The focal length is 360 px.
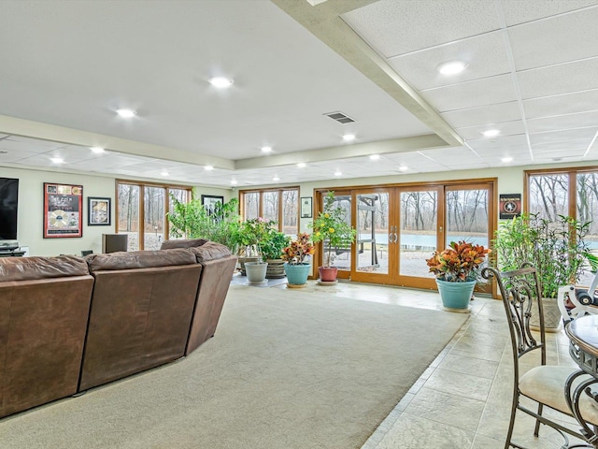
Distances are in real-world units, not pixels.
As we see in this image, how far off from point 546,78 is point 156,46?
2547 millimetres

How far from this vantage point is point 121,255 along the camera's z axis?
274 cm

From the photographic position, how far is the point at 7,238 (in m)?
5.93

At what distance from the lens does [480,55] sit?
2.12 metres

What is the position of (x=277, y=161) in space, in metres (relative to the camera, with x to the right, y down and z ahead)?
(-0.34, -1.03, 5.88)

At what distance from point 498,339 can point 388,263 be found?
3485mm

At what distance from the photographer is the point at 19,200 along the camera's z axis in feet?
20.2

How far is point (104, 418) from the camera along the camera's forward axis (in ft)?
7.47

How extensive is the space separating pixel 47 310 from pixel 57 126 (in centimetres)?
269

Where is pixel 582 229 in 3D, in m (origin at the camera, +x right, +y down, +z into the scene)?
(3.42, 0.06, 4.35)

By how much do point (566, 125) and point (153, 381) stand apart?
4387 millimetres

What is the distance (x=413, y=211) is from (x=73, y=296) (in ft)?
20.0

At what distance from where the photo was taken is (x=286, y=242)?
8.30 m

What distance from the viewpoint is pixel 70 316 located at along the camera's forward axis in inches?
95.1

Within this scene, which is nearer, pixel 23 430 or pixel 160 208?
pixel 23 430

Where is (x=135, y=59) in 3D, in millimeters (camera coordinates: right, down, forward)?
(-1096, -1108, 2420)

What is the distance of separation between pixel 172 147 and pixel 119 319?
3.24 metres

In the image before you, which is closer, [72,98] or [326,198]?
[72,98]

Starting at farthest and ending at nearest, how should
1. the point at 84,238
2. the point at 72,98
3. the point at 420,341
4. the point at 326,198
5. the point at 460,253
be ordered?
1. the point at 326,198
2. the point at 84,238
3. the point at 460,253
4. the point at 420,341
5. the point at 72,98

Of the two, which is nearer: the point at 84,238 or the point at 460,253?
the point at 460,253

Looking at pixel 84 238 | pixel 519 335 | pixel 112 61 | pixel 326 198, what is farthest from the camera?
pixel 326 198

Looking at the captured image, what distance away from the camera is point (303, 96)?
3133 millimetres

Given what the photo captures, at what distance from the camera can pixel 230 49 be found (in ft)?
7.41
